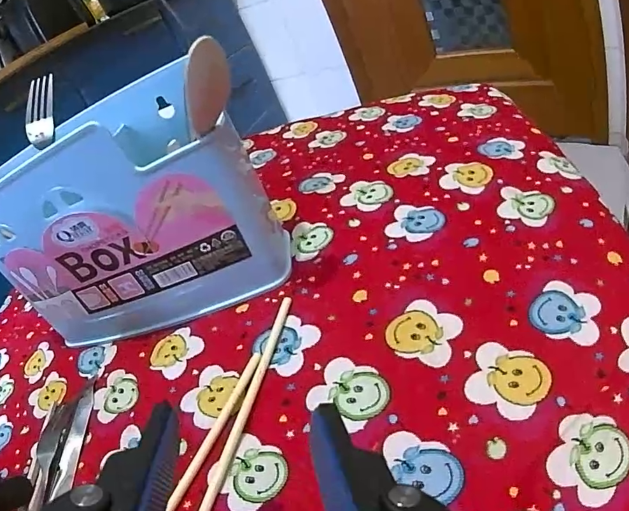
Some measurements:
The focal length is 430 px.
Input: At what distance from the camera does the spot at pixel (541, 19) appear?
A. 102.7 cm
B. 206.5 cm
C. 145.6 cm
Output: A
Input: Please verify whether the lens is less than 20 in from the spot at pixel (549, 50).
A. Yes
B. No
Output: B
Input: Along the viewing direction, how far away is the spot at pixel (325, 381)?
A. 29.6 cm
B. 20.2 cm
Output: B
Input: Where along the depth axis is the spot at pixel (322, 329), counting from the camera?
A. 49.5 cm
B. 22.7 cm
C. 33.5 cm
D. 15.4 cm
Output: B
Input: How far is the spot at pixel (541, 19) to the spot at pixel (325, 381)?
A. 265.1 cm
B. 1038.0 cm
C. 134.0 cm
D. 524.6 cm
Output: C
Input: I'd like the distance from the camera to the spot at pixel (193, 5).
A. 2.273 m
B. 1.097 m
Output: B
